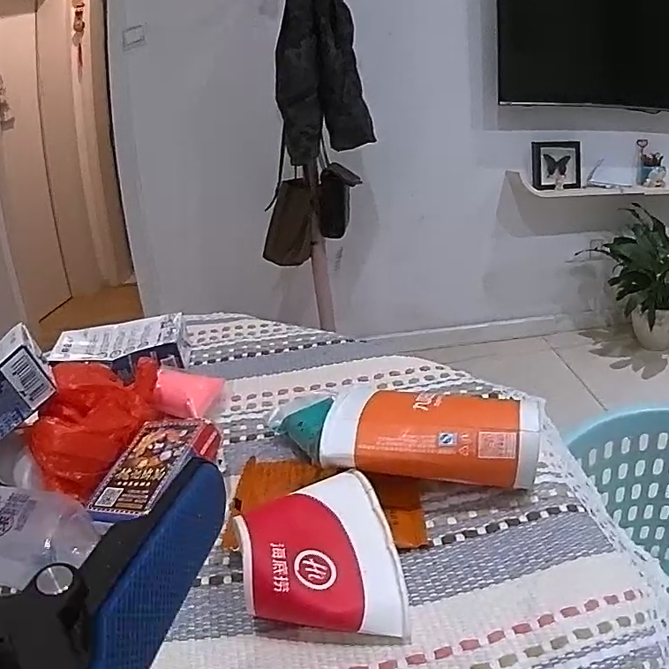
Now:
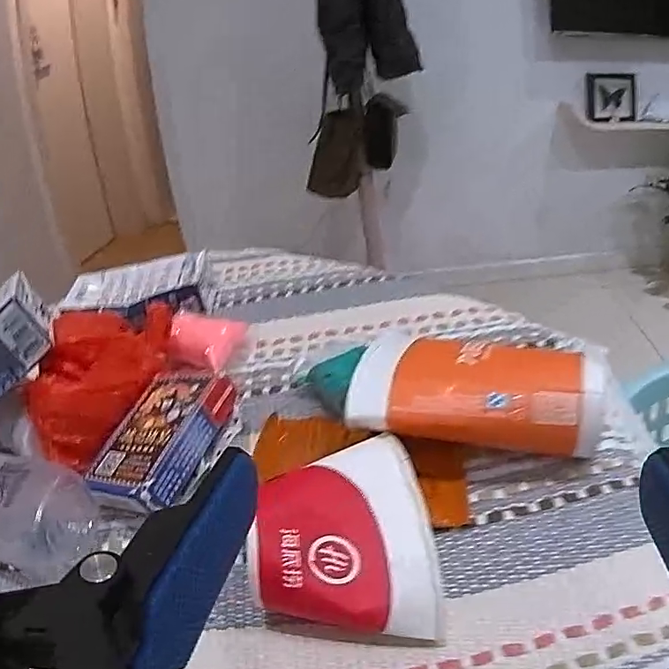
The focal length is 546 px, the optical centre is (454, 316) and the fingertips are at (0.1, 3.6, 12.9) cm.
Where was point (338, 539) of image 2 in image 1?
[318, 553]
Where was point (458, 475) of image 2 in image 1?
[416, 506]
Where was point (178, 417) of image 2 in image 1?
[170, 457]
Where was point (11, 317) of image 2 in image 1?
[20, 362]
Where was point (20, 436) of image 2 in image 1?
[21, 472]
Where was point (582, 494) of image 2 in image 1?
[523, 519]
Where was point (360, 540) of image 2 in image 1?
[336, 554]
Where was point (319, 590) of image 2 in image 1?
[303, 595]
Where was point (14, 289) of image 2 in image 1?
[21, 338]
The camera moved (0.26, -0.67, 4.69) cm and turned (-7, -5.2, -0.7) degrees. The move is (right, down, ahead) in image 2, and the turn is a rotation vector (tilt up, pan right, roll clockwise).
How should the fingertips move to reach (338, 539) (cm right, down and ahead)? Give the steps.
Same point in image 1: (318, 553)
Lens distortion: too large to triangulate
Depth by eye ≈ 18.2 cm
Right of the camera ≈ -4.2 cm
Down from the camera ≈ 8.0 cm
From the fingertips = (right, down, depth) − fingertips = (-4.2, 8.0, 18.2) − (0.1, 3.6, 12.9) = (-4.3, 4.4, 5.3) cm
Would the fingertips close on that exact spot? no
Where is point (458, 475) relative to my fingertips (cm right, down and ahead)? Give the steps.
Same point in image 1: (416, 506)
Lens distortion: too large to triangulate
Depth by eye ≈ 25.1 cm
Right of the camera ≈ 0.2 cm
Down from the camera ≈ 7.5 cm
From the fingertips = (right, down, depth) − fingertips = (0.2, 7.5, 25.1) − (0.1, 3.6, 12.9) = (0.1, 3.9, 12.2) cm
Would the fingertips close on that exact spot? no
